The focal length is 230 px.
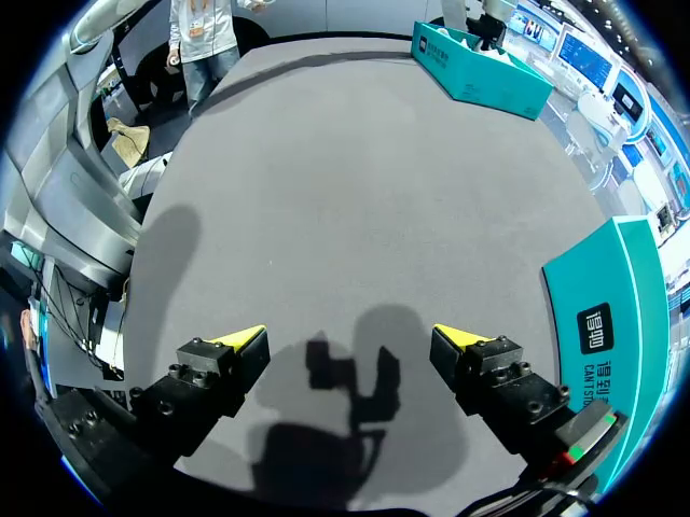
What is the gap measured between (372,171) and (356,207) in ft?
0.21

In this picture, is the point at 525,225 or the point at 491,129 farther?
the point at 491,129

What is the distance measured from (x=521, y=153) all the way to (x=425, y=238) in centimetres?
32.9

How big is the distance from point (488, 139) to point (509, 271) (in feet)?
0.90

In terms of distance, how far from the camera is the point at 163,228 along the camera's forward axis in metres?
0.26

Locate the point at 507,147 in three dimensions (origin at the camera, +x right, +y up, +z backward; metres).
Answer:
(0.313, 0.201, -0.343)

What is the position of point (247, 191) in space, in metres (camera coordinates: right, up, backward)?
(-0.141, 0.079, -0.287)

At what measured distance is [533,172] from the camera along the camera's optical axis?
317mm

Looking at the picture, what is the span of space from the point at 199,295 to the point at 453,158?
404 millimetres

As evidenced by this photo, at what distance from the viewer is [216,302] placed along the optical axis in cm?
22.2

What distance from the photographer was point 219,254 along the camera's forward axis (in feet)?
0.81

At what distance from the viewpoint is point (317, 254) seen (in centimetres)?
24.8

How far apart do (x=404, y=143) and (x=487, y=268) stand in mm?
223

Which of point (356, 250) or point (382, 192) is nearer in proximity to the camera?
point (356, 250)

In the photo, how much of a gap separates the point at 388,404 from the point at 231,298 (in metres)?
0.20

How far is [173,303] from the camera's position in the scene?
21.8 cm

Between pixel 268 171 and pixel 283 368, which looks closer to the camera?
pixel 283 368

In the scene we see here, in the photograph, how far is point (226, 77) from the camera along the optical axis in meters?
0.50

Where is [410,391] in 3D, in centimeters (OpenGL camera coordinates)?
(5.9, -14.0, -18.6)

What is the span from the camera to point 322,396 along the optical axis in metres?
0.18

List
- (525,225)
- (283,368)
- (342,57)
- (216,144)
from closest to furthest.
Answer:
1. (283,368)
2. (525,225)
3. (216,144)
4. (342,57)

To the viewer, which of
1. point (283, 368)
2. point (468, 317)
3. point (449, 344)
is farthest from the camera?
point (468, 317)

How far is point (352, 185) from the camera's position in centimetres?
28.8
